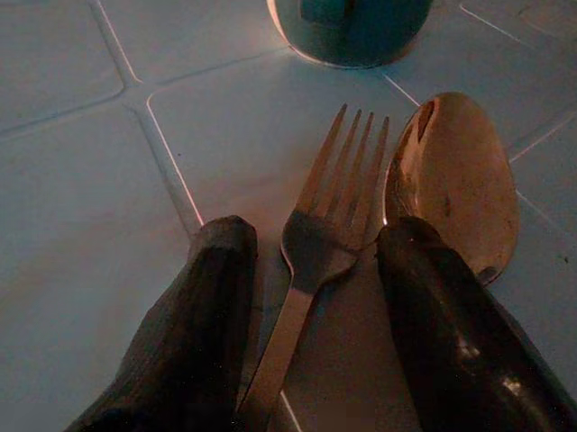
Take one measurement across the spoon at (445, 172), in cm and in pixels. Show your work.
Physical size: about 4.5 cm
Opposite edges: (399, 144), (518, 216)
Size in pixels = sqrt((518 - 399)^2 + (216 - 144)^2) = 139 px
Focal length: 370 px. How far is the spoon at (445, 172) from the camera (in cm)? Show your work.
Distance from the camera = focal length * physical size / size in pixels = 370 * 4.5 / 139 = 12.0 cm
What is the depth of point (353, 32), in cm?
14.6
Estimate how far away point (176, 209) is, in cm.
11.2
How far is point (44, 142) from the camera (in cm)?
12.7
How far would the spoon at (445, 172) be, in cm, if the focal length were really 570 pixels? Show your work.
Distance from the camera = focal length * physical size / size in pixels = 570 * 4.5 / 139 = 18.5 cm
